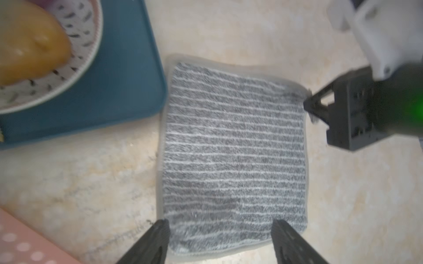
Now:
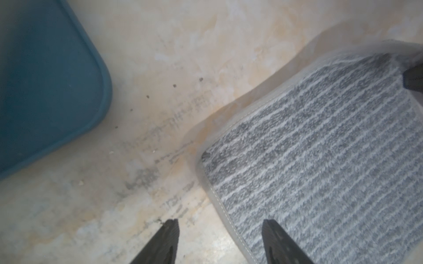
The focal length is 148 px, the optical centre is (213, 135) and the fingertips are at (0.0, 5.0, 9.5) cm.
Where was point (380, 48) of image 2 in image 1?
[296, 88]
